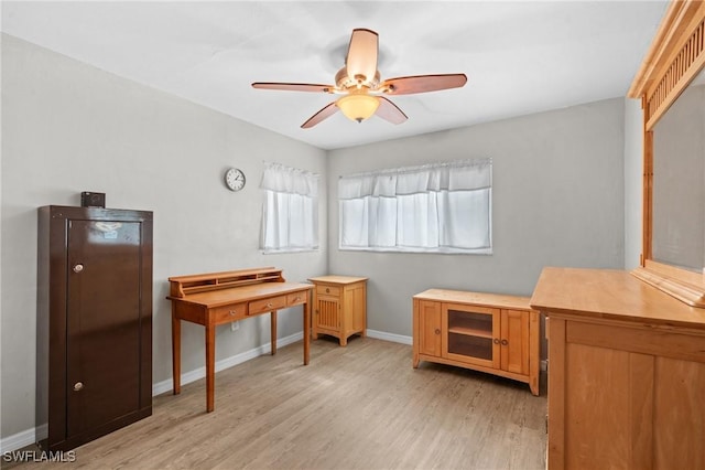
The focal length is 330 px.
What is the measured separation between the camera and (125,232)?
232cm

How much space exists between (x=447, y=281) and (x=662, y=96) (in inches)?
103

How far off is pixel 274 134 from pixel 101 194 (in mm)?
1979

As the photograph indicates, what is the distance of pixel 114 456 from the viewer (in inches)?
78.4

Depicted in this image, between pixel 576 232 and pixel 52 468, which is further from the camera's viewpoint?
pixel 576 232

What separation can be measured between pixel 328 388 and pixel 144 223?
6.50 ft

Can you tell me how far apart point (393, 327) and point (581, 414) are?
10.6 ft

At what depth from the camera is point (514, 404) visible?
2.59 m

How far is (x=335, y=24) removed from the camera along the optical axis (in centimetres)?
188

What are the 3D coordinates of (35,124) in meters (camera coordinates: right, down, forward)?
(-2.06, -0.72, 2.15)

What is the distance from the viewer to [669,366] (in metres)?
0.86

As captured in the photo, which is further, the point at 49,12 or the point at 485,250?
the point at 485,250

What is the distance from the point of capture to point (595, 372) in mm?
940

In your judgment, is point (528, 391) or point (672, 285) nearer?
point (672, 285)

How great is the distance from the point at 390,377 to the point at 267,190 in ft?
7.77

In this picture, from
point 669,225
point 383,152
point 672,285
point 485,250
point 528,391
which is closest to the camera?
point 672,285

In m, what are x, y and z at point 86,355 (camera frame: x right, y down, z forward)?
(-1.72, 0.78, 2.13)

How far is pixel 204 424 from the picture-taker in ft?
7.63

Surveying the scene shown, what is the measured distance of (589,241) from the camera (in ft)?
9.91

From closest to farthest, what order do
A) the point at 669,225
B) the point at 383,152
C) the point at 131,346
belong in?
1. the point at 669,225
2. the point at 131,346
3. the point at 383,152

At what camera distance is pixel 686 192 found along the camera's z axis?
1227mm

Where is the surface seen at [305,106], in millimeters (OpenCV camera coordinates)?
(-439, -1203, 3096)

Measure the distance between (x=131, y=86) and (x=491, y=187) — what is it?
3410mm
